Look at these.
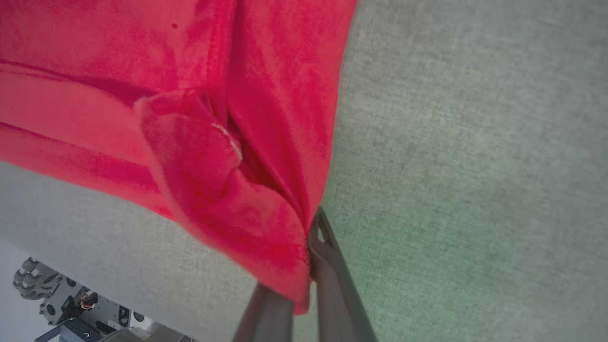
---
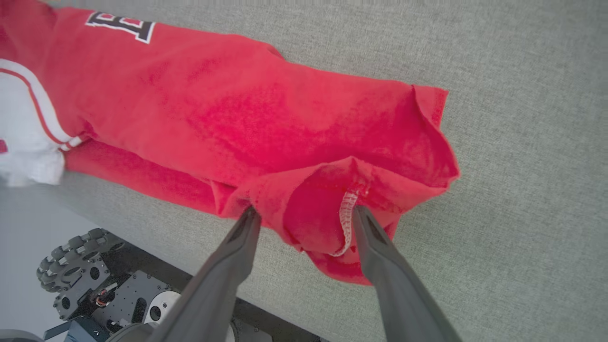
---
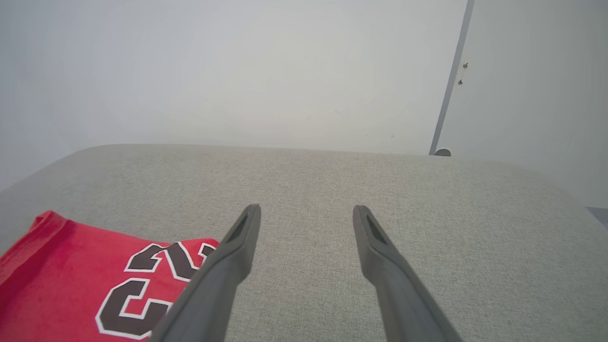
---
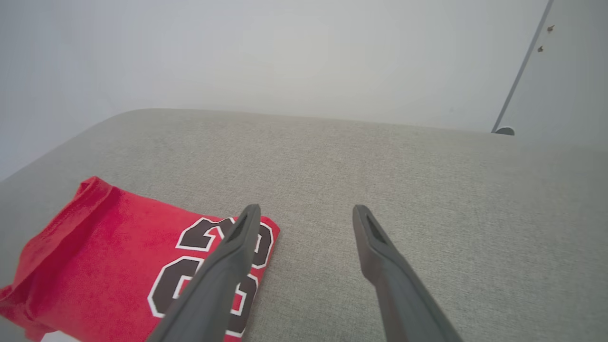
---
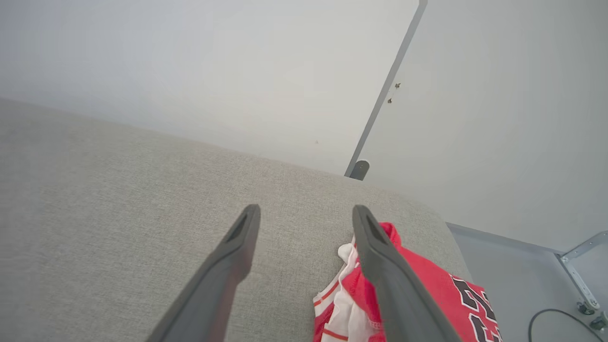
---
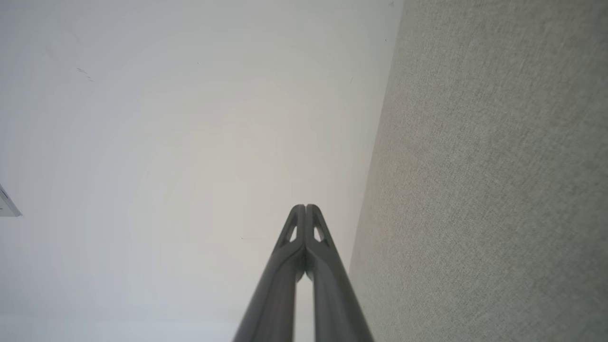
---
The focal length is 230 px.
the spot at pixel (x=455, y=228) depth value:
18.2cm
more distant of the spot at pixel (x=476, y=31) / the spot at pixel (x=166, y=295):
The spot at pixel (x=166, y=295)
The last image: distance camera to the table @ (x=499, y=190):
14.4cm
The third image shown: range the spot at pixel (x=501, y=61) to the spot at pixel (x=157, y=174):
80.5cm
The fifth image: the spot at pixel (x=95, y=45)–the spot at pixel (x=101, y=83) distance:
9.3cm
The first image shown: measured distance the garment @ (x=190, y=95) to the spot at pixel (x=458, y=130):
10.5cm
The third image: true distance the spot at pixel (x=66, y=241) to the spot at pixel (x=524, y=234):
51.2cm
